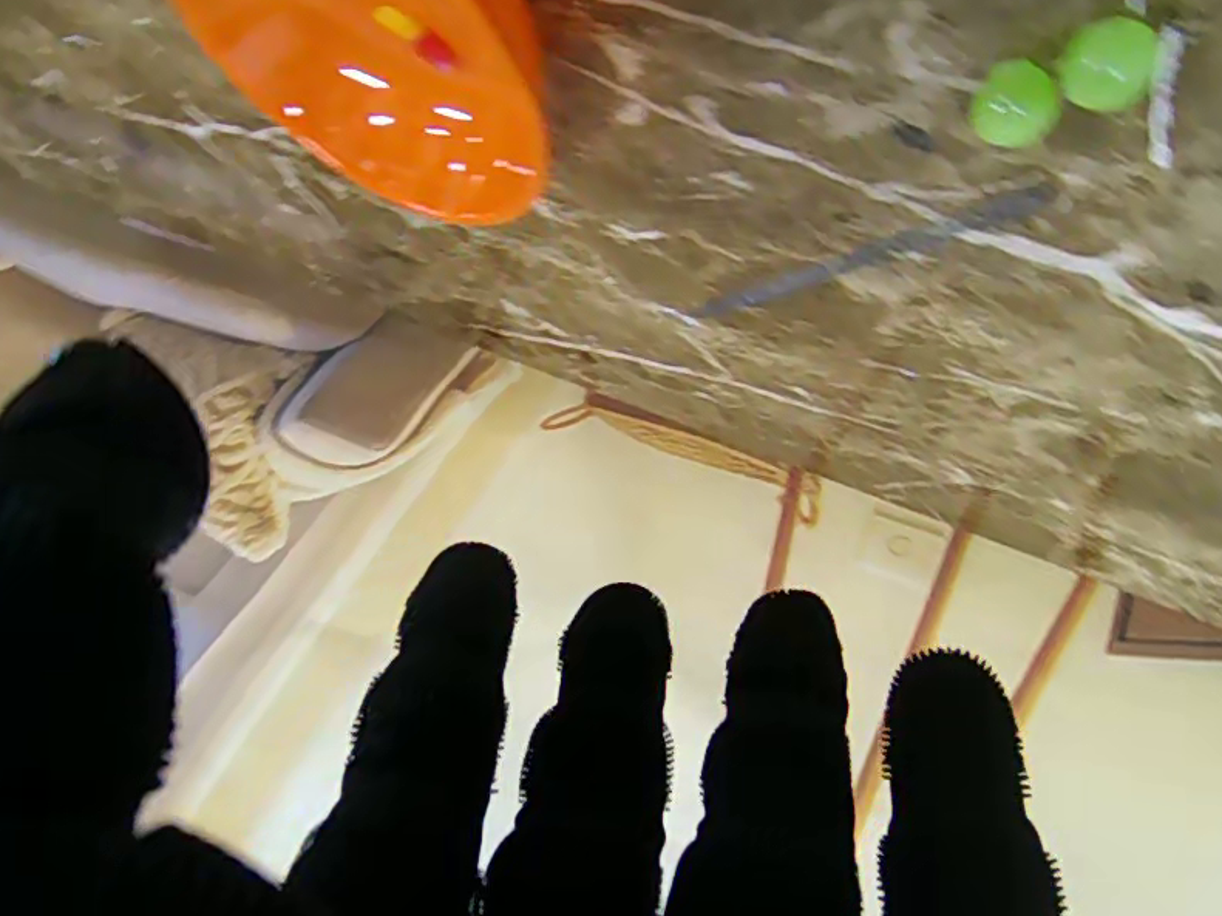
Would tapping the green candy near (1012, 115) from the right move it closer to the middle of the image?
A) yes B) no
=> A)
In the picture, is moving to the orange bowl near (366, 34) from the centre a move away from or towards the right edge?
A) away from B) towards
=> A)
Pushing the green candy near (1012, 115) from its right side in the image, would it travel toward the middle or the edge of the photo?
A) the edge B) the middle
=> B)
